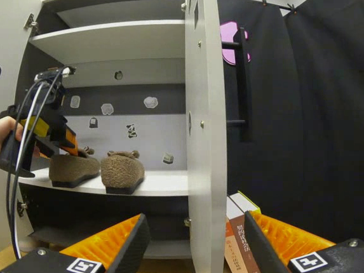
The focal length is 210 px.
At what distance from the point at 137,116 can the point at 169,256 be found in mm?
532

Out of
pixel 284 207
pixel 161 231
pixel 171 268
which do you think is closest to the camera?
pixel 171 268

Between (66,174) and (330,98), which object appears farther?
(330,98)

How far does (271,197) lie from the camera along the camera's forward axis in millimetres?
827

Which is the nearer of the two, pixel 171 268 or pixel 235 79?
pixel 171 268

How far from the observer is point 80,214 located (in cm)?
61.9

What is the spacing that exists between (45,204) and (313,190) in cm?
109.5

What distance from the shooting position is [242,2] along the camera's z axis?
86.4 cm

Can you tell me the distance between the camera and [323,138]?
2.405 ft

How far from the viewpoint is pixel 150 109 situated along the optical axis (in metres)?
0.726

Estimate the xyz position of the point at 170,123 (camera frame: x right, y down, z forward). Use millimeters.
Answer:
(-42, -53, 733)

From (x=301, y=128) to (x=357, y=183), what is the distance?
0.406m

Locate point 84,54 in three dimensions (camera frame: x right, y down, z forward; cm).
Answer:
(-33.5, -30.7, 57.8)

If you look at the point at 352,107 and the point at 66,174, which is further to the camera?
the point at 352,107

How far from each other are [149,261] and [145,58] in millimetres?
798

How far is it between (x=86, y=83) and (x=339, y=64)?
1.035 metres

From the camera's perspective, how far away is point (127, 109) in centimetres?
71.9

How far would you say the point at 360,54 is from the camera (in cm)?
48.4

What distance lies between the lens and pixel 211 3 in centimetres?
17.0

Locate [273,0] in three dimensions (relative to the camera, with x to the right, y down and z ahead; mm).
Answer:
(823, -1388, 1301)

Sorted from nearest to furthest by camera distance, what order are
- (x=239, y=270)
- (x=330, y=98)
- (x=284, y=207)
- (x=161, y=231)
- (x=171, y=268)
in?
(x=239, y=270), (x=171, y=268), (x=161, y=231), (x=330, y=98), (x=284, y=207)

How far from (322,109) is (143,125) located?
30.15 inches

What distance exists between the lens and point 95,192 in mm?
414
